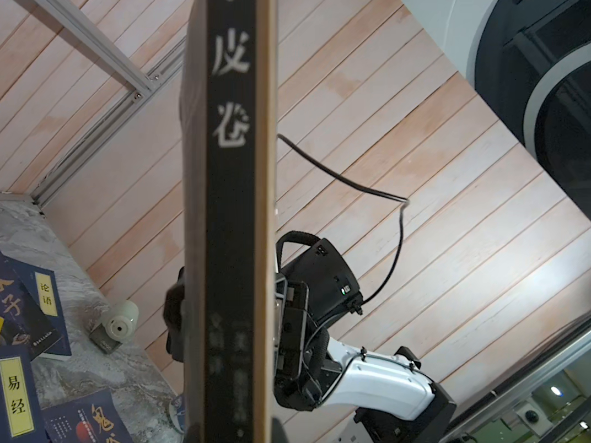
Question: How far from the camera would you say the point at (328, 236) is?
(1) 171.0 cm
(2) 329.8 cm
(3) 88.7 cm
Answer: (3) 88.7 cm

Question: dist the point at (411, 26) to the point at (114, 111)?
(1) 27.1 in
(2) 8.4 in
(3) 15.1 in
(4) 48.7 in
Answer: (1) 27.1 in

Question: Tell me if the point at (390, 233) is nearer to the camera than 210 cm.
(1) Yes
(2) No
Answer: (1) Yes

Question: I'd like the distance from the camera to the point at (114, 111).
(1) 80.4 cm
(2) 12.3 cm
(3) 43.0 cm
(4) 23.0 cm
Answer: (1) 80.4 cm

